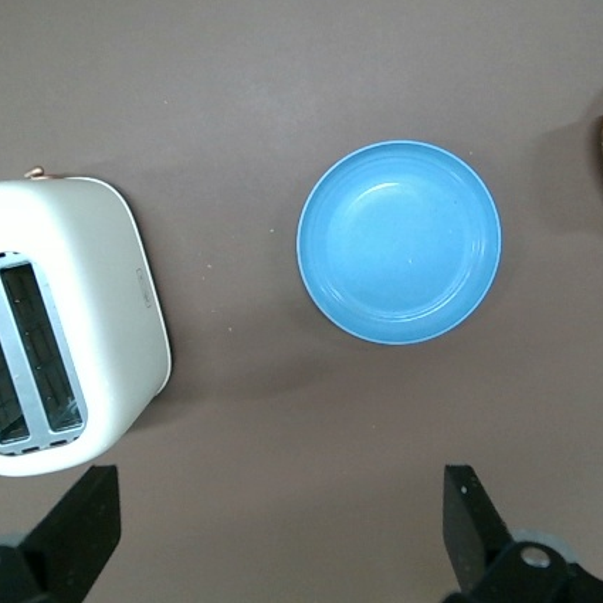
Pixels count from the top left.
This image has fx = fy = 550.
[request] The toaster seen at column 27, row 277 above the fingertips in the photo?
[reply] yes
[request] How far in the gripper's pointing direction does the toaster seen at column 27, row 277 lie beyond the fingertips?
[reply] around 25 cm
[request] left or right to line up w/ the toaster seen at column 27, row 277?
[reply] left
